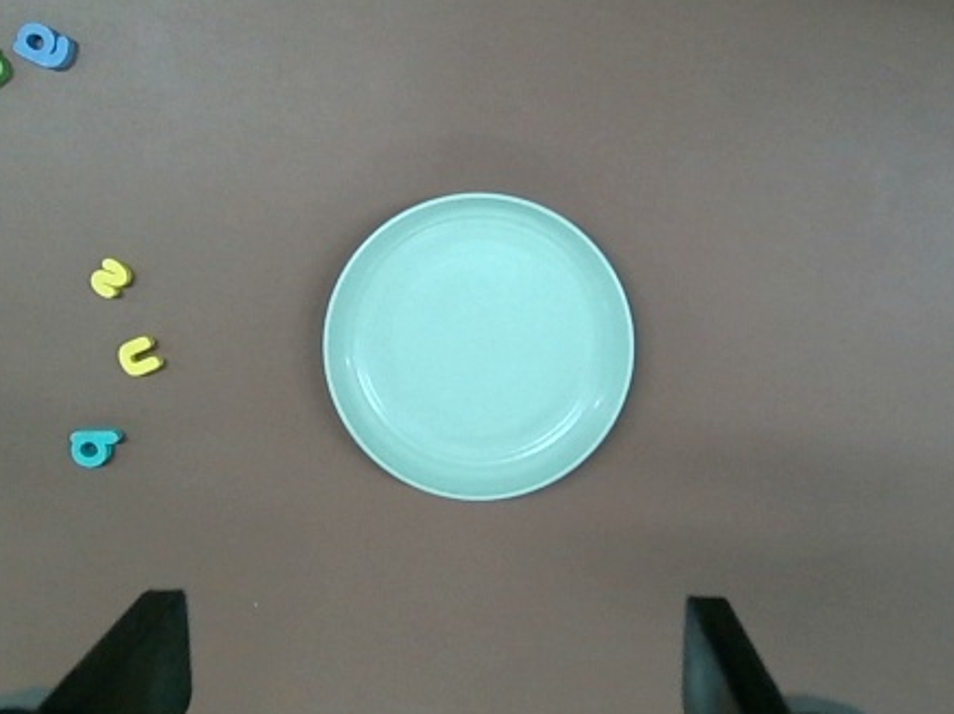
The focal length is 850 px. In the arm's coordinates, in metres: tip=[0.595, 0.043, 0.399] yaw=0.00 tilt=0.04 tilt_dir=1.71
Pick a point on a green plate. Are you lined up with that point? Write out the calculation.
Green plate: at (478, 321)
Going straight down, the gripper lands at: (481, 352)
Gap right in the image ≈ -0.002 m
Gap up in the image ≈ 0.021 m
Image right, in the arm's axes = (cos(yaw), sin(yaw)) = (cos(0.00), sin(0.00)) = (1.000, 0.000)
Image up, in the arm's axes = (-sin(yaw), cos(yaw)) = (0.000, 1.000)
Move = gap right × image right + gap up × image up = -0.002 × (1.000, 0.000) + 0.021 × (0.000, 1.000) = (-0.002, 0.021) m
New position = tip + move = (0.595, 0.043) + (-0.002, 0.021) = (0.593, 0.064) m
Distance to move = √((-0.002)² + 0.021²) = 0.021 m
Lined up (within 0.02 m)? 0.021 ≥ 0.02, so no
